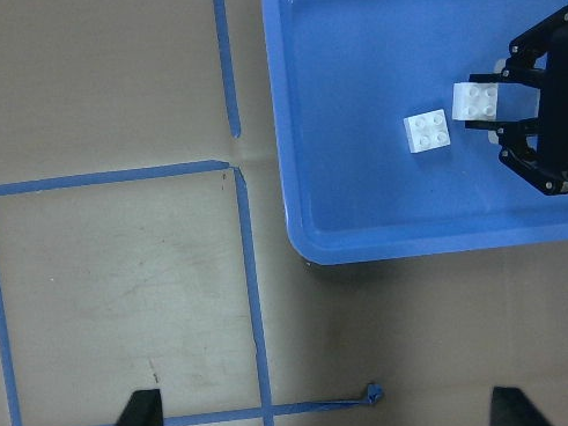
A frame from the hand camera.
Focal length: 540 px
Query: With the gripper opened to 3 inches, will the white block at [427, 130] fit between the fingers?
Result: yes
